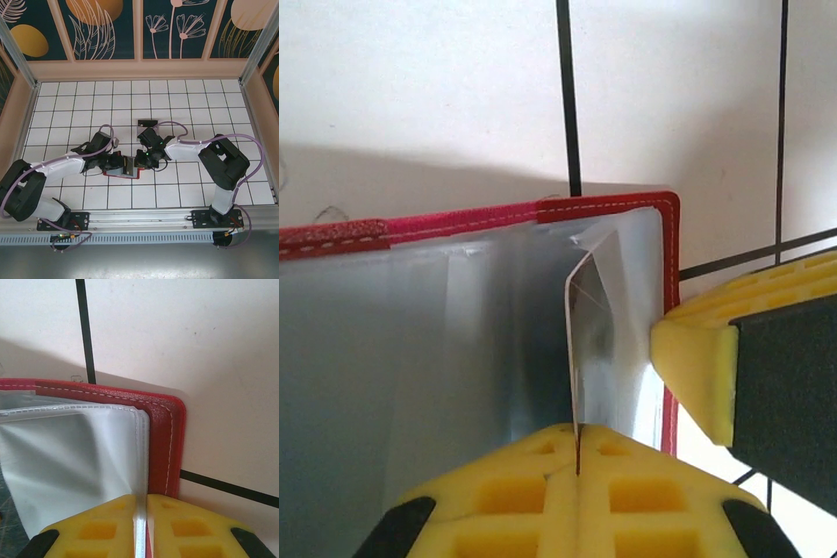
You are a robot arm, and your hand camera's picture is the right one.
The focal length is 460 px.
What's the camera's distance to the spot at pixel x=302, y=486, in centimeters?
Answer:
9.9cm
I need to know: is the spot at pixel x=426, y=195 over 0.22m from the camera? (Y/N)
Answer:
N
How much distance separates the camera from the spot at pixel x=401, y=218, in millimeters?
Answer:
103mm
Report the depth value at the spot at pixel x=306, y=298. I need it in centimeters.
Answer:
9.5cm
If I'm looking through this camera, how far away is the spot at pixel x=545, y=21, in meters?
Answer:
0.115m
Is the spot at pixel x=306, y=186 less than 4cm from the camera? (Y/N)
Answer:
N
